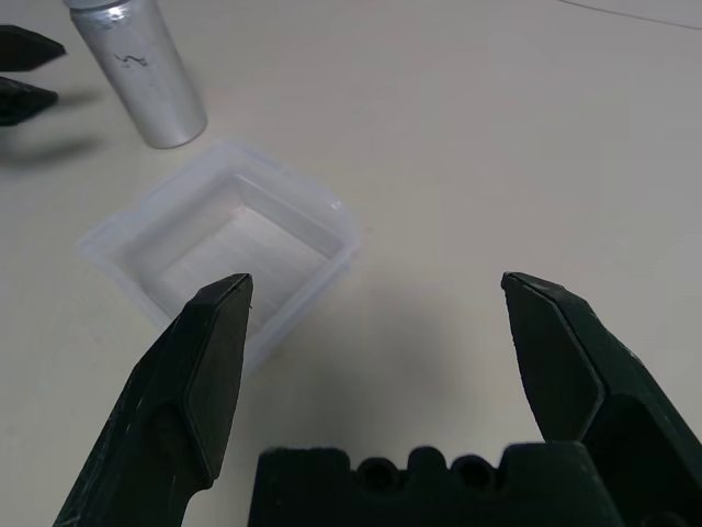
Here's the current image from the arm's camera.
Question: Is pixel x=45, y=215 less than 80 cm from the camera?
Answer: yes

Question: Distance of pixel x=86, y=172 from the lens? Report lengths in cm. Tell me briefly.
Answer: Maybe 34.9 cm.

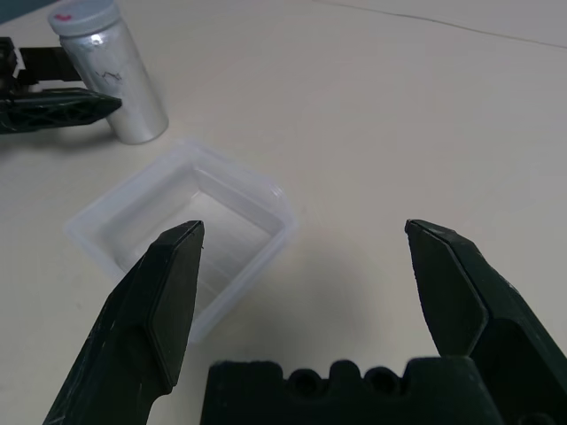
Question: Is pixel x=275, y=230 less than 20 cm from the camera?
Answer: no

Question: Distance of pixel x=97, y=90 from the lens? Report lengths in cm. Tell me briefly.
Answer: Maybe 30.4 cm.

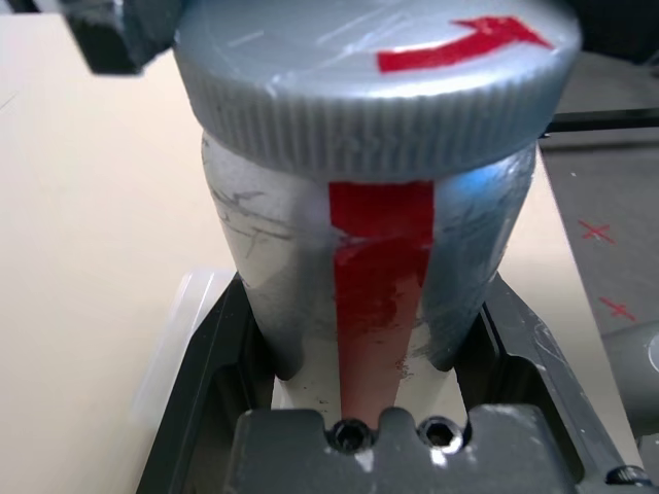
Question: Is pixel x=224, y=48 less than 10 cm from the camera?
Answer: yes

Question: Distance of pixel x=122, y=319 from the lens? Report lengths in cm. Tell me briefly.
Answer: Maybe 28.2 cm.

